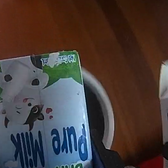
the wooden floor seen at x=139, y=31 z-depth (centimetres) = 90.2
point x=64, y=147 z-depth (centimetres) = 9.0
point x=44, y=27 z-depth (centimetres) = 70.1
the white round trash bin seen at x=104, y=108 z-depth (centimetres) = 41.3
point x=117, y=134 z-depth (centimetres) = 70.2
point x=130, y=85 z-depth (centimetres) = 78.5
